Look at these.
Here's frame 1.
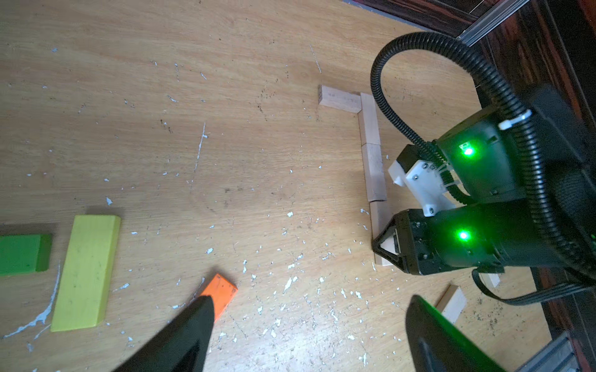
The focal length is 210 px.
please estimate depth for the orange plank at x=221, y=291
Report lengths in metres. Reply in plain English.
The distance from the camera to the orange plank at x=221, y=291 is 0.218 meters.
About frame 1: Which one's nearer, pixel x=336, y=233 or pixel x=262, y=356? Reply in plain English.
Pixel x=336, y=233 and pixel x=262, y=356 differ in depth, and the closer of them is pixel x=262, y=356.
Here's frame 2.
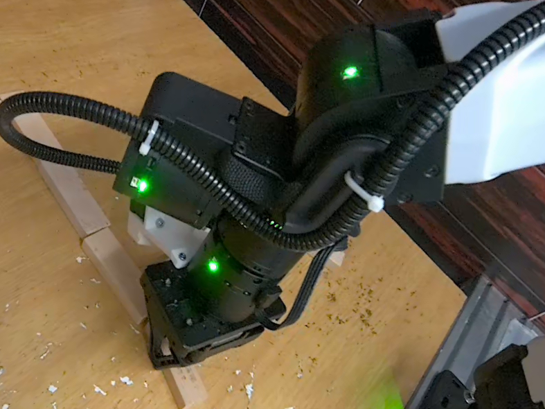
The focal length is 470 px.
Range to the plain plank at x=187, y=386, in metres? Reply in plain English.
The distance between the lens and the plain plank at x=187, y=386 is 0.378 meters.
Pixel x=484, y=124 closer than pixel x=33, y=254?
Yes
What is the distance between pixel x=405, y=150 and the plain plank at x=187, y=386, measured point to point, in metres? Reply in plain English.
The estimated distance from the plain plank at x=187, y=386 to pixel x=405, y=150 is 0.267 meters.
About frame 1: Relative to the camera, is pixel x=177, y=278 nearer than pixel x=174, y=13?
Yes
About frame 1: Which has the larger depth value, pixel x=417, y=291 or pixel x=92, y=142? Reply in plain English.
Ranking pixel x=417, y=291 and pixel x=92, y=142 by depth, the farther comes out as pixel x=417, y=291.
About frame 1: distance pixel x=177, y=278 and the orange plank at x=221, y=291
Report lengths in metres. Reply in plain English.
Measured point to point, pixel x=177, y=278 and the orange plank at x=221, y=291 are 0.048 meters apart.
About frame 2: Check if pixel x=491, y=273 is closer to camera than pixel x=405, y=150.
No
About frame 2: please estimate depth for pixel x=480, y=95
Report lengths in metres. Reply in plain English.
Pixel x=480, y=95 appears at a camera distance of 0.206 meters.
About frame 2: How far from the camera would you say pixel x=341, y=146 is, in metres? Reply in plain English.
The camera sees pixel x=341, y=146 at a depth of 0.213 meters.
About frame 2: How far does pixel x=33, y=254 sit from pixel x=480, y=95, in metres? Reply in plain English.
The direct distance between pixel x=480, y=95 and pixel x=33, y=254 works out to 0.343 meters.
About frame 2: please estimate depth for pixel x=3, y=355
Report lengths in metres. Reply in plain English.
Along the camera's viewing axis, pixel x=3, y=355 is 0.315 meters out.
